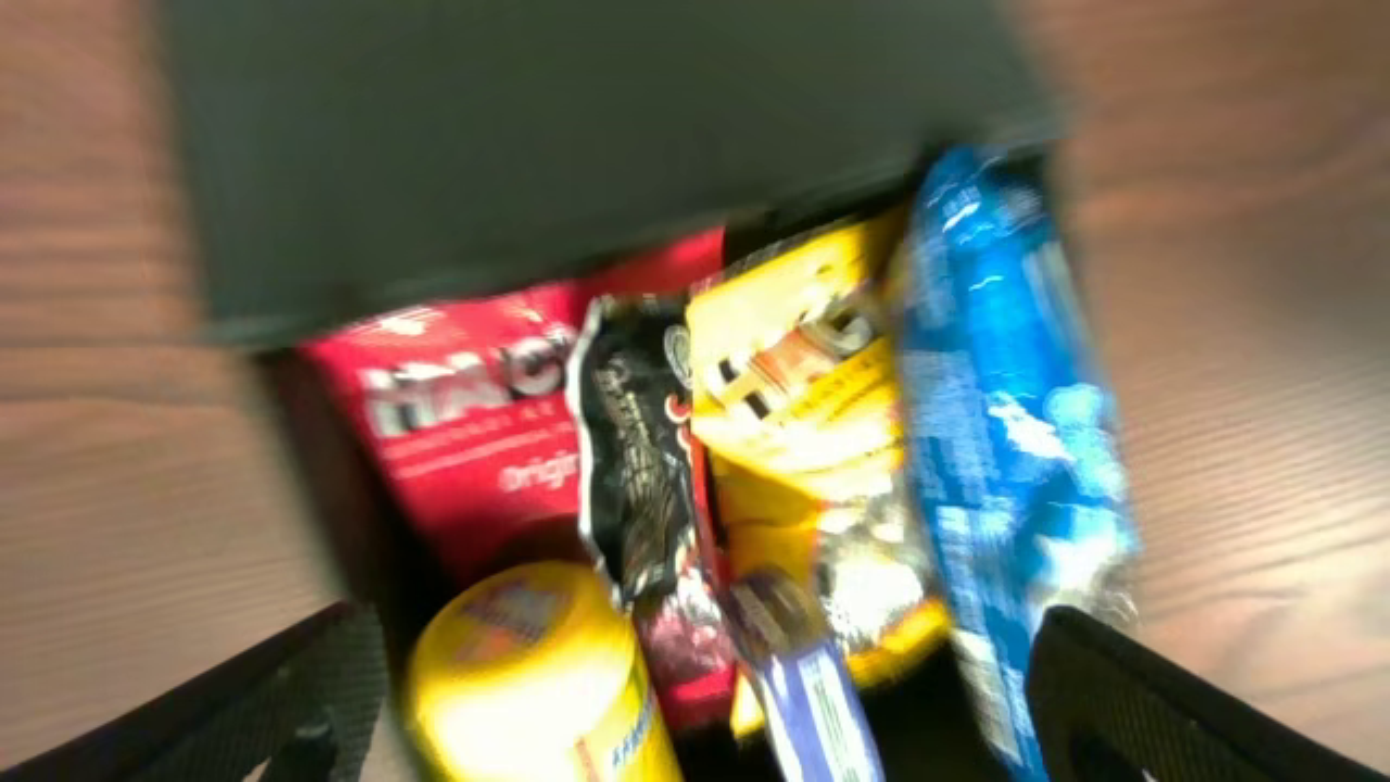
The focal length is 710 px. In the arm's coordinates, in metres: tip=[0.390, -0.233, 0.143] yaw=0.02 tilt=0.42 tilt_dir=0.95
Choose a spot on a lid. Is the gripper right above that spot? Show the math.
Lid: pixel (441, 144)
Spot straight below the gripper: (608, 486)
Gap right in the image ≈ -0.036 m
Gap up in the image ≈ 0.079 m
Image right, in the arm's axes = (cos(yaw), sin(yaw)) = (cos(0.02), sin(0.02)) = (1.000, 0.020)
Image up, in the arm's axes = (-sin(yaw), cos(yaw)) = (-0.020, 1.000)
Move = gap right × image right + gap up × image up = -0.036 × (1.000, 0.020) + 0.079 × (-0.020, 1.000) = (-0.038, 0.078) m
New position = tip + move = (0.390, -0.233) + (-0.038, 0.078) = (0.352, -0.155) m
Distance to move = √((-0.038)² + 0.078²) = 0.087 m
Lined up (within 0.02 m)? 0.087 ≥ 0.02, so no
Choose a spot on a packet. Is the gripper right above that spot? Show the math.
Packet: pixel (1011, 409)
Spot straight below the gripper: (608, 486)
Gap right in the image ≈ 0.090 m
Gap up in the image ≈ 0.021 m
Image right, in the arm's axes = (cos(yaw), sin(yaw)) = (cos(0.02), sin(0.02)) = (1.000, 0.020)
Image up, in the arm's axes = (-sin(yaw), cos(yaw)) = (-0.020, 1.000)
Move = gap right × image right + gap up × image up = 0.090 × (1.000, 0.020) + 0.021 × (-0.020, 1.000) = (0.090, 0.023) m
New position = tip + move = (0.390, -0.233) + (0.090, 0.023) = (0.480, -0.210) m
Distance to move = √(0.090² + 0.023²) = 0.093 m
Lined up (within 0.02 m)? 0.093 ≥ 0.02, so no
